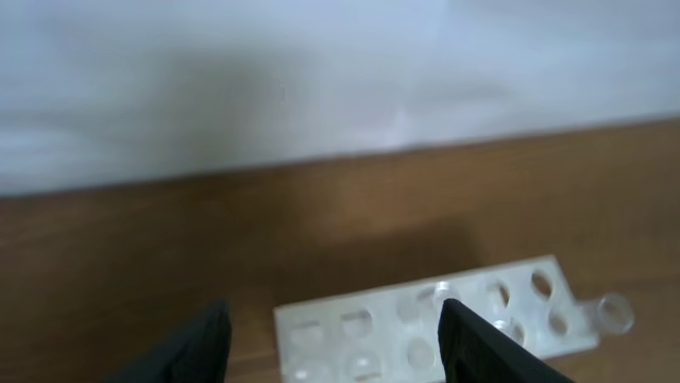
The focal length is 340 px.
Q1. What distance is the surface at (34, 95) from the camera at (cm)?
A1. 21.7 cm

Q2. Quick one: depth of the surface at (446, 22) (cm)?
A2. 23.0 cm

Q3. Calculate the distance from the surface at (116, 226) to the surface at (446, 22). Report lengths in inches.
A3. 12.3 in

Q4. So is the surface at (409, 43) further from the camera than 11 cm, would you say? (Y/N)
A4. Y

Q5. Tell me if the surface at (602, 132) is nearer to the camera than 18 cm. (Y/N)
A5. N

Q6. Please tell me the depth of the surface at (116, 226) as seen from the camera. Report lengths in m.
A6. 0.300 m

